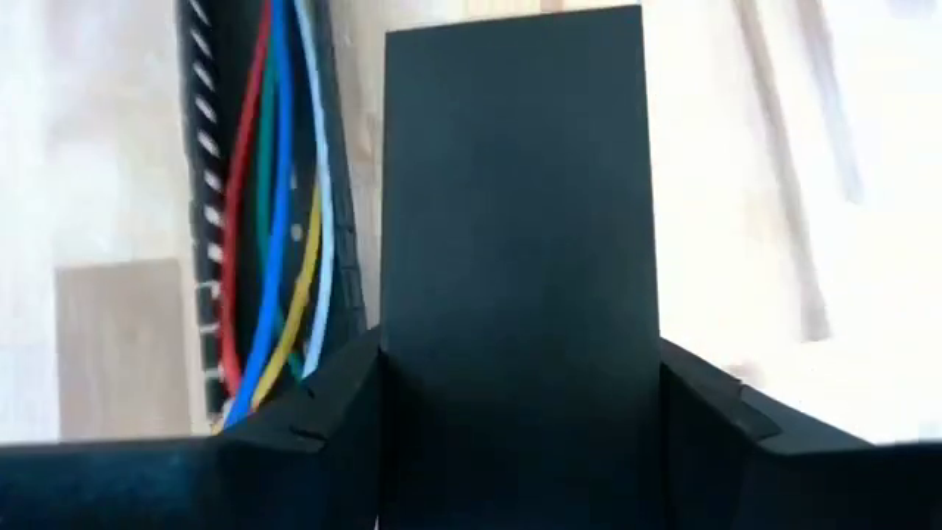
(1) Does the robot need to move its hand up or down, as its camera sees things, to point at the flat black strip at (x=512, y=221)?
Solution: In the picture, up.
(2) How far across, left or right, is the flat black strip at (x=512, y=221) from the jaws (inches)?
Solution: About 0.1 in to the left, I think.
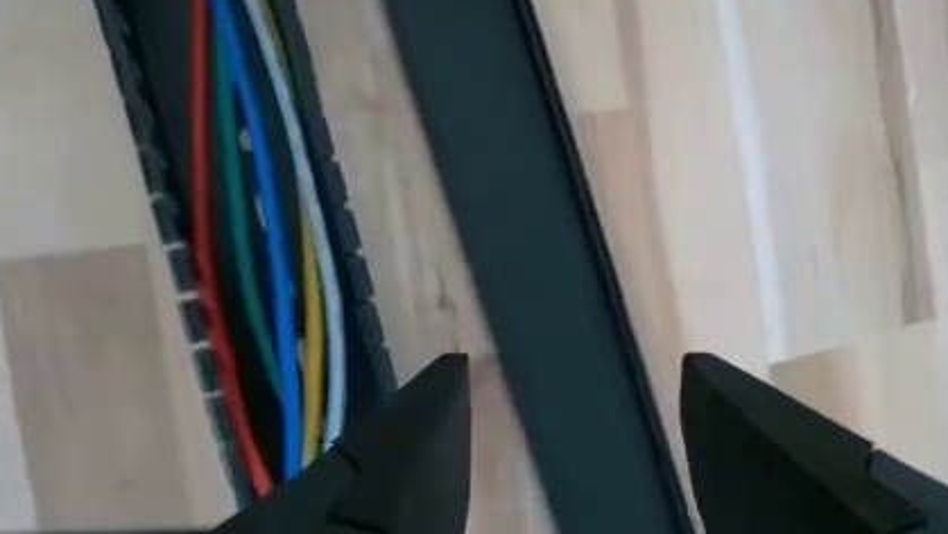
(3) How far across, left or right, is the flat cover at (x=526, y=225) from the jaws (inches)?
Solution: About 0.4 in to the left, I think.
